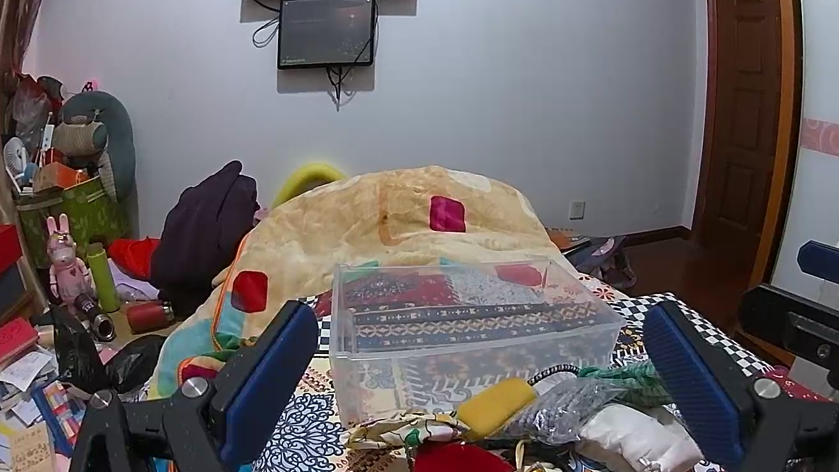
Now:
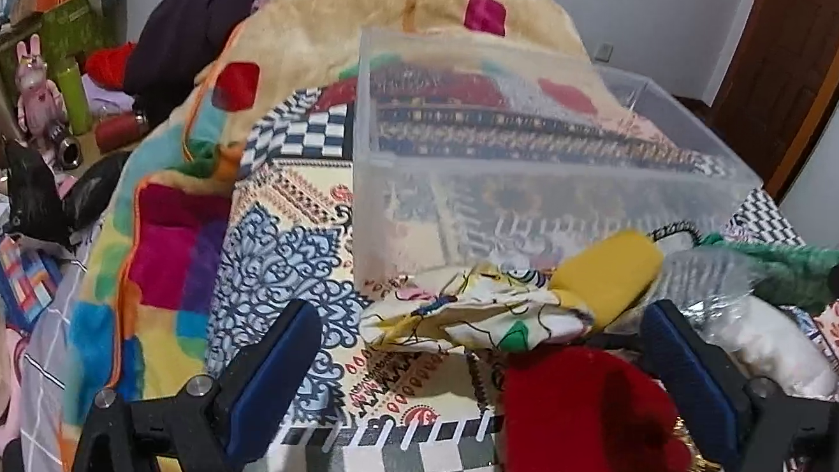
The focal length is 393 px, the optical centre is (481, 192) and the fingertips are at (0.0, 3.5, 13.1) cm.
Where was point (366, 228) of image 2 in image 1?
[343, 393]
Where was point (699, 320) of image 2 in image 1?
[543, 425]
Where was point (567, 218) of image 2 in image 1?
[486, 376]
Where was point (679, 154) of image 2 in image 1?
[598, 308]
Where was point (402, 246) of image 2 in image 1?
[371, 403]
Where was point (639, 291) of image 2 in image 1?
[509, 413]
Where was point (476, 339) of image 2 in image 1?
[395, 439]
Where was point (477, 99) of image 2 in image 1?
[429, 299]
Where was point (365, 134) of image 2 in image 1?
[335, 346]
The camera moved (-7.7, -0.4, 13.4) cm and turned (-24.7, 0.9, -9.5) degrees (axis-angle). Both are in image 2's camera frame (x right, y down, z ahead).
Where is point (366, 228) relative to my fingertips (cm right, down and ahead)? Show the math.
In image 1: (343, 393)
Lens distortion: too large to triangulate
Depth ~ 15.9 cm
Right of the camera ~ -4.8 cm
Down from the camera ~ 1.5 cm
From the fingertips = (right, down, depth) - fingertips = (-4.8, 1.5, 15.9) - (0.0, 3.5, 13.1) = (-4.8, -2.0, 2.8) cm
Between the fingers? no
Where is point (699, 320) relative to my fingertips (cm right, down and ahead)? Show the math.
In image 1: (543, 425)
Lens distortion: too large to triangulate
Depth ~ 15.2 cm
Right of the camera ~ 9.9 cm
Down from the camera ~ 5.8 cm
From the fingertips = (right, down, depth) - fingertips = (9.9, 5.8, 15.2) - (0.0, 3.5, 13.1) = (9.9, 2.3, 2.1) cm
Between the fingers? no
